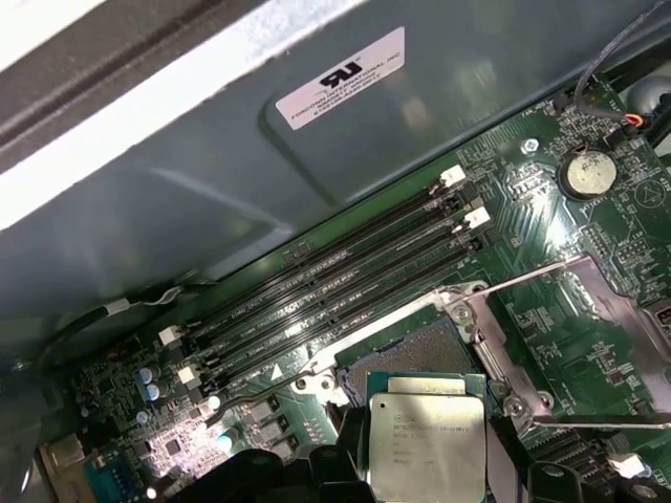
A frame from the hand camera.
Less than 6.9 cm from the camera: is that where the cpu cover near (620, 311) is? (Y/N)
N.

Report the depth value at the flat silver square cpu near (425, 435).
About 14.8 cm.

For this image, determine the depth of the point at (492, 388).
About 18.1 cm.

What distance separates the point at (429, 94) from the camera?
About 12.3 cm.

